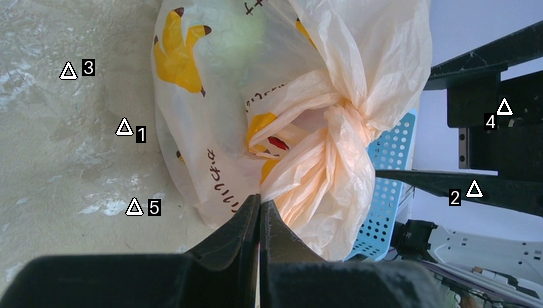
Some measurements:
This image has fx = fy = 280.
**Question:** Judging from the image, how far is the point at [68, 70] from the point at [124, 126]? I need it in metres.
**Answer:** Roughly 0.054 meters.

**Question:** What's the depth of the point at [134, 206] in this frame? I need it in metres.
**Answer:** I'd say 0.248 meters.

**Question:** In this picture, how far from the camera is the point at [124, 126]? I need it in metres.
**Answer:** 0.229 meters from the camera.

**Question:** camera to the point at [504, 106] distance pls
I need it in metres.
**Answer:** Estimated at 0.218 meters.

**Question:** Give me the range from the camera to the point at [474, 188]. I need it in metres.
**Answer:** I'd estimate 0.202 meters.

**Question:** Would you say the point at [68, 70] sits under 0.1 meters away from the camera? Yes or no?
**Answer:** no

